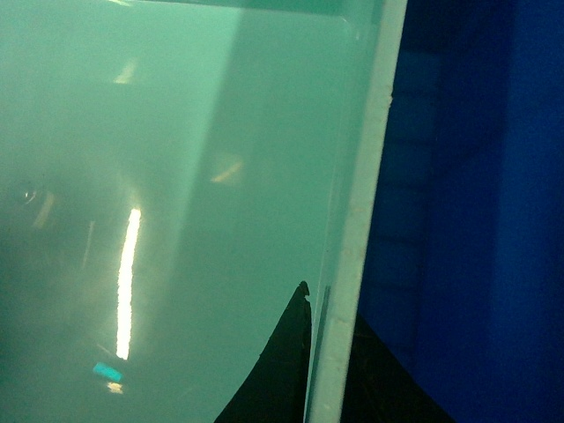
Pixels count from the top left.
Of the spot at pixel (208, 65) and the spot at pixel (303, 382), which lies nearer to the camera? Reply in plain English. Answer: The spot at pixel (303, 382) sits closer.
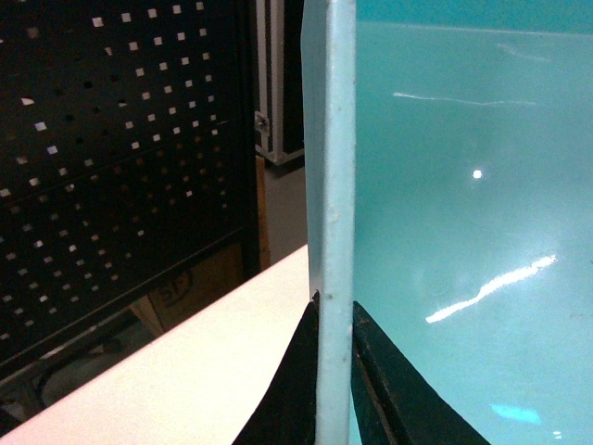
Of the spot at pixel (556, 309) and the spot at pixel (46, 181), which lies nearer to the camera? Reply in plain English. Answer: The spot at pixel (556, 309) sits closer.
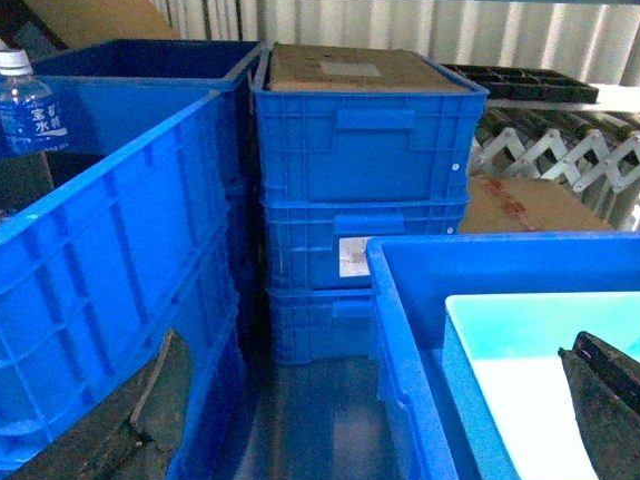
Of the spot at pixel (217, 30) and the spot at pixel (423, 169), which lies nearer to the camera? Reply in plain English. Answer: The spot at pixel (423, 169) sits closer.
